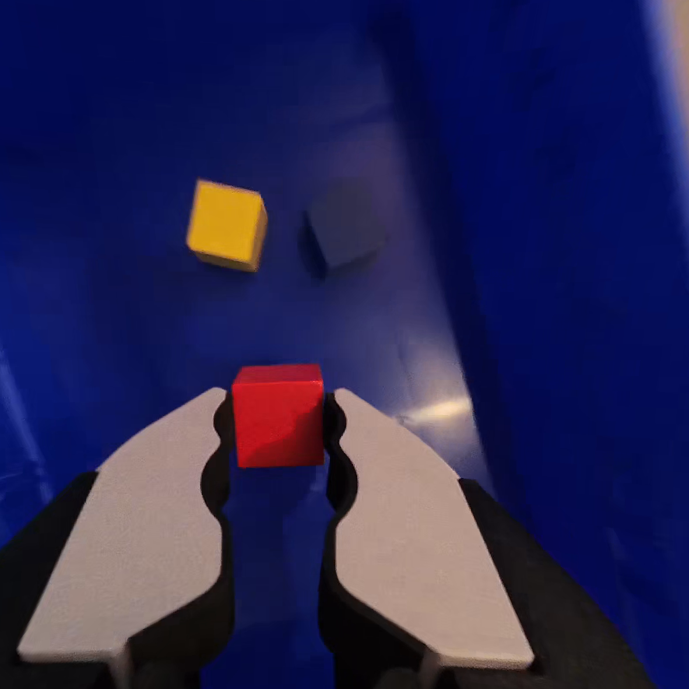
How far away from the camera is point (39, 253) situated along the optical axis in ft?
0.681

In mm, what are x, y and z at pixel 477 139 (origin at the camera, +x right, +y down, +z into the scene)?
(45, -70, 195)

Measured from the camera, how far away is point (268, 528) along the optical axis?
0.697 feet

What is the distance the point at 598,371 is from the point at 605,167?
0.190 feet

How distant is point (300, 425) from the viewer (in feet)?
0.420

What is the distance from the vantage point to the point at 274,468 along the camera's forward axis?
0.214 m

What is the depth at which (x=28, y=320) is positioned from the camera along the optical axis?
0.604 ft

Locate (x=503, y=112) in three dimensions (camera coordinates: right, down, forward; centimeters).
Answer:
(4.9, -7.2, 17.7)

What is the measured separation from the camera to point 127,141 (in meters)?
0.213

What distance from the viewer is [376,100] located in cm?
22.4

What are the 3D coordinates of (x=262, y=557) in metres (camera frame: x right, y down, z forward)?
(-0.041, 0.106, 0.211)

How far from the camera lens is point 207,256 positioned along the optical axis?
0.198 metres

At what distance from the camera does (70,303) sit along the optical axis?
208mm
